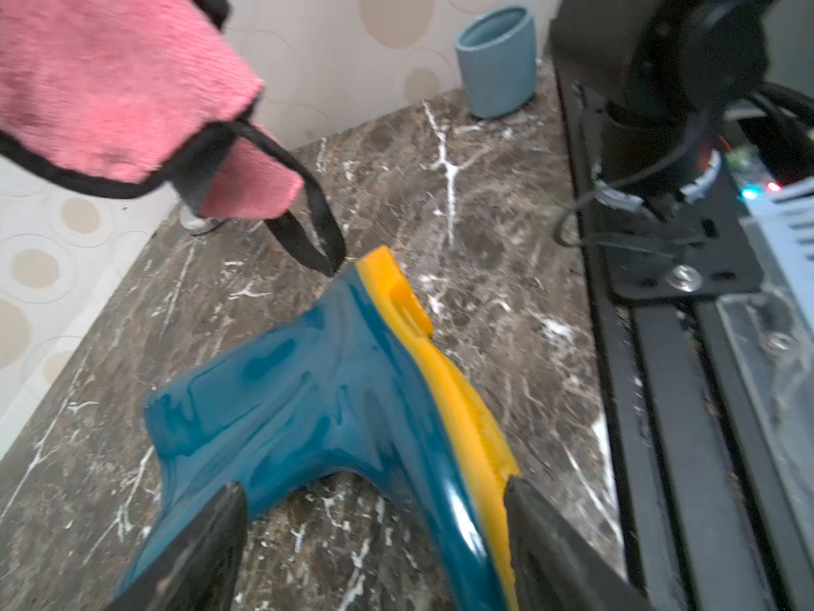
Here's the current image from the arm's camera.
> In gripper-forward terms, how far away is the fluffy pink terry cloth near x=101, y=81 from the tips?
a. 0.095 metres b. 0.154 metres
a. 0.095 metres
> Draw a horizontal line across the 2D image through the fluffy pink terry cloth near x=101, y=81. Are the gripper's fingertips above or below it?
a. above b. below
b. below
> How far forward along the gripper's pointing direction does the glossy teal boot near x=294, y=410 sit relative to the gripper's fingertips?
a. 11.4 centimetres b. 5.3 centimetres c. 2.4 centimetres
a. 11.4 centimetres
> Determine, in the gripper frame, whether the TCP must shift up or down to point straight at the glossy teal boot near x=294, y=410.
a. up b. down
b. down
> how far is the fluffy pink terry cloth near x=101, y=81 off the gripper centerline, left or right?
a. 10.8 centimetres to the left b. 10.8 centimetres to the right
a. 10.8 centimetres to the left
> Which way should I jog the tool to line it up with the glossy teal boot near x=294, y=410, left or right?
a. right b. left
b. left
